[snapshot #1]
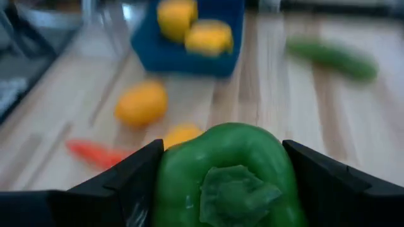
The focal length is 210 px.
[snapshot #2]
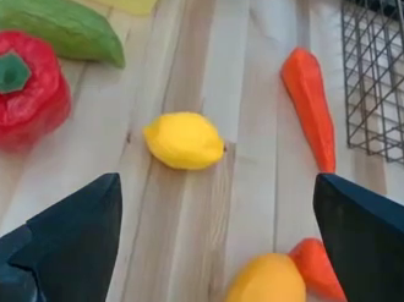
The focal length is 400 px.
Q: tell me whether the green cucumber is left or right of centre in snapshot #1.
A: right
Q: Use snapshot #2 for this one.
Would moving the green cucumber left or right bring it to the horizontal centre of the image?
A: right
